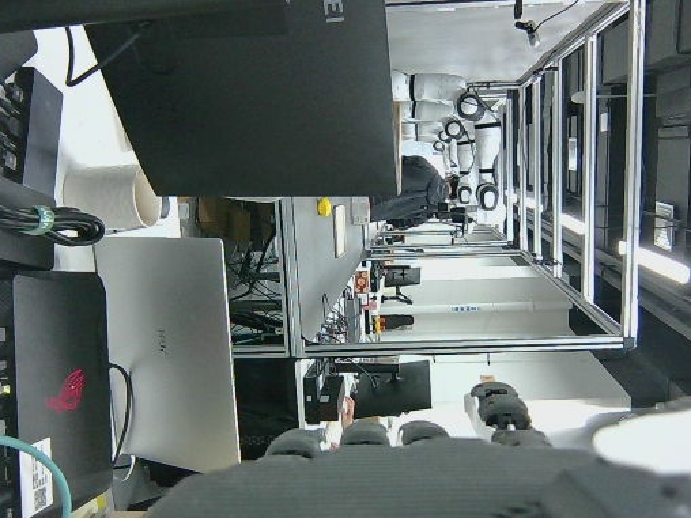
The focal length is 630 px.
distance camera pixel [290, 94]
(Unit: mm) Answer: 687
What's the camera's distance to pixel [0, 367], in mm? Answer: 636
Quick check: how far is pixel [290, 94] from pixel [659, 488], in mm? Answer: 652
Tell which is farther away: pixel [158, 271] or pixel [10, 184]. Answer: pixel [158, 271]
